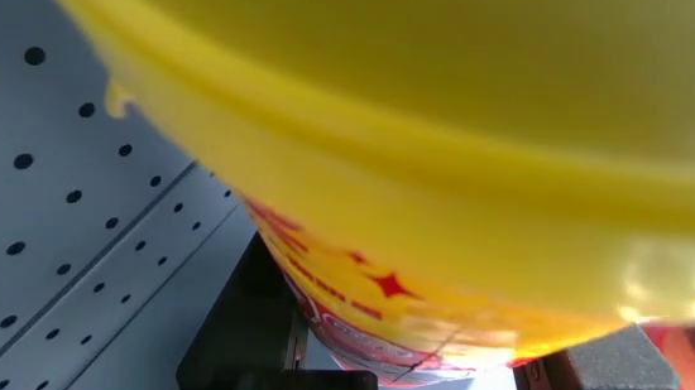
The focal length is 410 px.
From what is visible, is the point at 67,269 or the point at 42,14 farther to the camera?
the point at 67,269

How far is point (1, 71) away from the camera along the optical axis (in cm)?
12.3

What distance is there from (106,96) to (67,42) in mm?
22

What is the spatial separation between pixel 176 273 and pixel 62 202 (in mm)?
88

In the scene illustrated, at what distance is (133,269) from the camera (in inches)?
8.23

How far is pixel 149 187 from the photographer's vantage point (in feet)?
0.626

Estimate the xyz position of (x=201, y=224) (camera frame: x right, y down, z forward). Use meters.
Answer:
(-0.080, 0.016, 0.235)

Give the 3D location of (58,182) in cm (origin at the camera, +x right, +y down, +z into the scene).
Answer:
(-10.4, -0.5, 15.4)

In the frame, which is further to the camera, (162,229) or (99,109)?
(162,229)

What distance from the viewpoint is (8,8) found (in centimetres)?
11.7

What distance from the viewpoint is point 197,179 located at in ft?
0.706

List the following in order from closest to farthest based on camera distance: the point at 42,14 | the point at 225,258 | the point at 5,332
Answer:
1. the point at 42,14
2. the point at 5,332
3. the point at 225,258

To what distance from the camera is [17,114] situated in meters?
0.132

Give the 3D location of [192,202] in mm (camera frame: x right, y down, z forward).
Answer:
(-80, 4, 221)

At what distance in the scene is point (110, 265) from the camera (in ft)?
0.640

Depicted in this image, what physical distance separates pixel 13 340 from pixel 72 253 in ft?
0.137

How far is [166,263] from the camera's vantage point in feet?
0.748

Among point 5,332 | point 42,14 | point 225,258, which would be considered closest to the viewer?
point 42,14

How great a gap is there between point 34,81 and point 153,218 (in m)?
0.085

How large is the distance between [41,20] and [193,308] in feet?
0.500

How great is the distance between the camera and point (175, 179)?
202 mm

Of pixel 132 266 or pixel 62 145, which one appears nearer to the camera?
pixel 62 145
